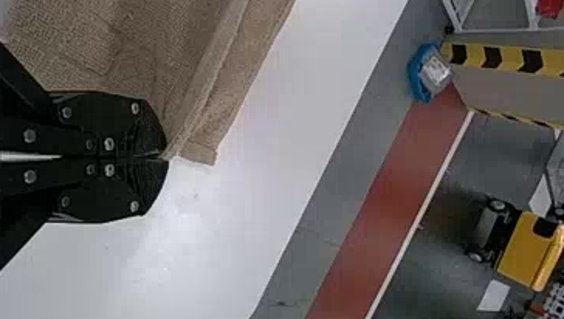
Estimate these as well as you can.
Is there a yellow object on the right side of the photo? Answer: Yes, there is.
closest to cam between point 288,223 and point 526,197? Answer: Point 288,223 sits closer.
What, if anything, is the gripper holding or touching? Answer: A brown cloth
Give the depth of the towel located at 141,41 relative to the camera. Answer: Its depth is about 23.0 cm.
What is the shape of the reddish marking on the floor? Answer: It is a long, straight strip.
